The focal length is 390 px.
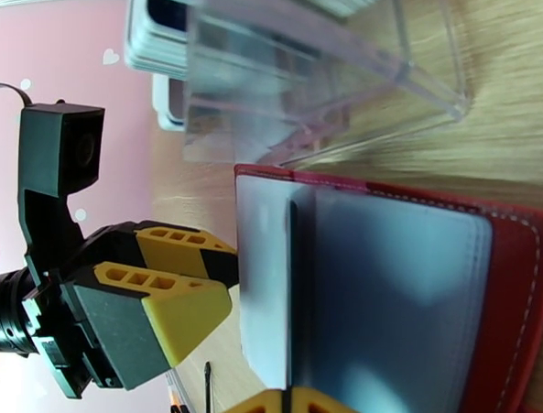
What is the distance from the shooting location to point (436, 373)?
0.075 m

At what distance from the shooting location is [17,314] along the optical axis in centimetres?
18.3

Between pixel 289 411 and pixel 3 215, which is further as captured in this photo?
pixel 3 215

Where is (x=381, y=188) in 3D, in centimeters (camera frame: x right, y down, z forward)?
(2.9, -0.5, 10.0)

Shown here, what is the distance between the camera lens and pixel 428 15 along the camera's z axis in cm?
7.9

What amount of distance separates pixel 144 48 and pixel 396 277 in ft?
0.248

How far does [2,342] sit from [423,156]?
26.0 cm

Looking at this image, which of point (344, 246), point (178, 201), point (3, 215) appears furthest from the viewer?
point (3, 215)

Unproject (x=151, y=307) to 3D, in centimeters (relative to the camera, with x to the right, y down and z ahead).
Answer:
(-4.8, 4.0, 14.6)

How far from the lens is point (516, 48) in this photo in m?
0.060

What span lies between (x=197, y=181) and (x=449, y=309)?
25.5cm

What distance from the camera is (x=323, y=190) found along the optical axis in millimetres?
117

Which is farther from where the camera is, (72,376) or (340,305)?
(72,376)

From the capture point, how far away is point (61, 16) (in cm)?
60.2

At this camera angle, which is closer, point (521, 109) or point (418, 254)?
point (521, 109)

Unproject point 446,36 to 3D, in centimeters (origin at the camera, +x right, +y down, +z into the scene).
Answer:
(4.0, -4.0, 7.6)

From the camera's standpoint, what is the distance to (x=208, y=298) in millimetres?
163

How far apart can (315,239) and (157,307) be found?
2.82 inches

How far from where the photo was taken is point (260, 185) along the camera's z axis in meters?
0.154

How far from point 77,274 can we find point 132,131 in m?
0.575

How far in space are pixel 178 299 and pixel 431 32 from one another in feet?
0.438

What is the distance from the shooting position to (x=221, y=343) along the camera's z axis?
27.7 cm

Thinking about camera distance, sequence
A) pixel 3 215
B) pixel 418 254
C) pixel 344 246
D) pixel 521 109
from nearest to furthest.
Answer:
pixel 521 109, pixel 418 254, pixel 344 246, pixel 3 215
